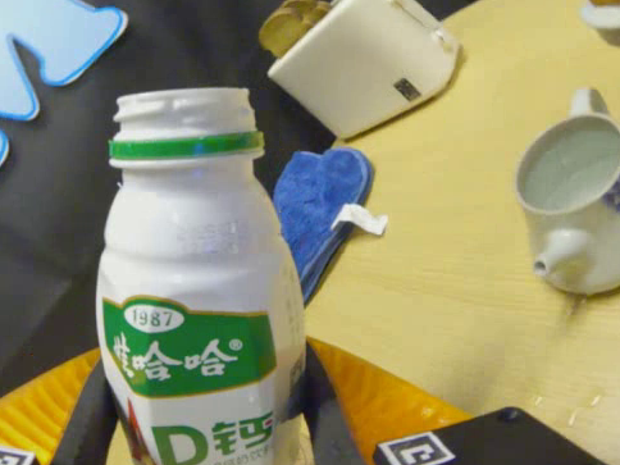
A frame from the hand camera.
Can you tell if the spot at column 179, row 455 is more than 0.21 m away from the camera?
No.
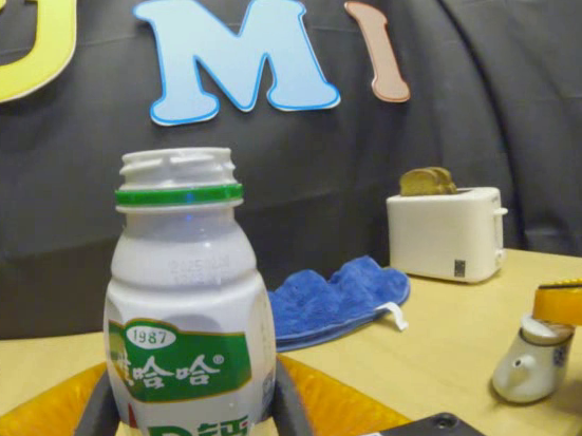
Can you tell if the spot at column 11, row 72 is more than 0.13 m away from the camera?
Yes.
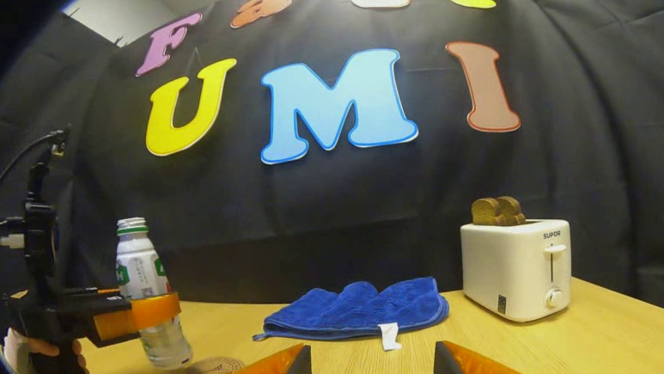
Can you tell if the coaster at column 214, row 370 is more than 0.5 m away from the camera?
No.
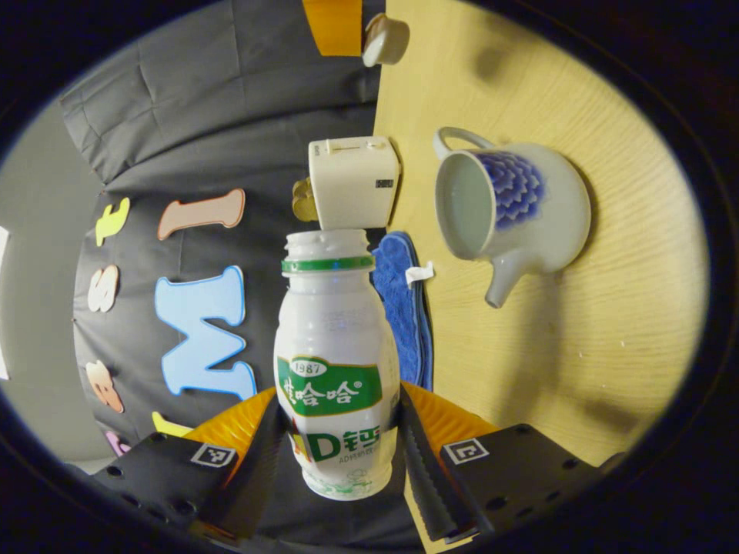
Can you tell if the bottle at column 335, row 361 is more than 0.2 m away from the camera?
No.
